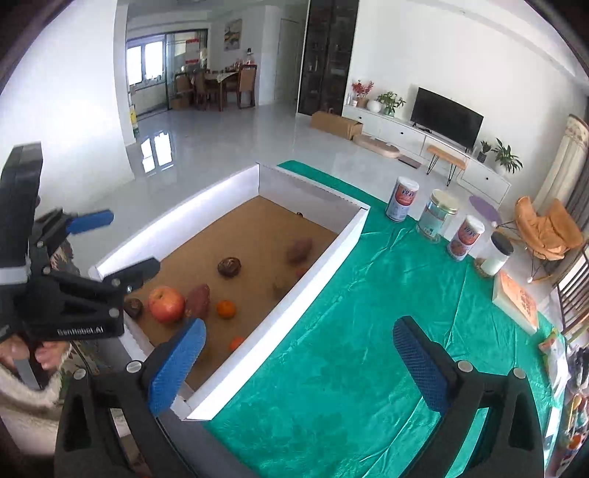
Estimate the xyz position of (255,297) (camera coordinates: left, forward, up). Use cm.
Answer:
(7.7, 39.9, -7.9)

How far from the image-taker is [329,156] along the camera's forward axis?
2.19m

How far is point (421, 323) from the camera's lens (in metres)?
0.39

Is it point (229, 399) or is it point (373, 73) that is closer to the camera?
point (229, 399)

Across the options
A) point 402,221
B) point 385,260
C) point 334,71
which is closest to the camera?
point 385,260

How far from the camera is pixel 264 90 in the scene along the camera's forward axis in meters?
3.49

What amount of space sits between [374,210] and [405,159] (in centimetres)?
226.7

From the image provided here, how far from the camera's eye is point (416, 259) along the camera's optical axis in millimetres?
505

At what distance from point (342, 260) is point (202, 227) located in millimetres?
328

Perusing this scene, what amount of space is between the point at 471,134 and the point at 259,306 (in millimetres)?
2958

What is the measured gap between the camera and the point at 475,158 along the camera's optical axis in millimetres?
1904

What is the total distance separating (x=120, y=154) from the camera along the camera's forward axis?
4.778ft

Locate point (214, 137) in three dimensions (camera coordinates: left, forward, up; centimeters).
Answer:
(104.0, 244.0, 144.7)

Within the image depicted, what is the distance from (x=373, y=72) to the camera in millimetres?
2147

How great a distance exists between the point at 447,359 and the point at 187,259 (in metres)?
0.47

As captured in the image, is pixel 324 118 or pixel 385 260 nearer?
pixel 385 260

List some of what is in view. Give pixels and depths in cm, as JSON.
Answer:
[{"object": "green cloth", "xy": [368, 313], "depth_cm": 39.8}, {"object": "box", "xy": [317, 272], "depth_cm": 33.1}, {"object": "apple", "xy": [166, 304], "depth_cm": 31.4}]

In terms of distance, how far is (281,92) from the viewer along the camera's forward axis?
371.5 centimetres
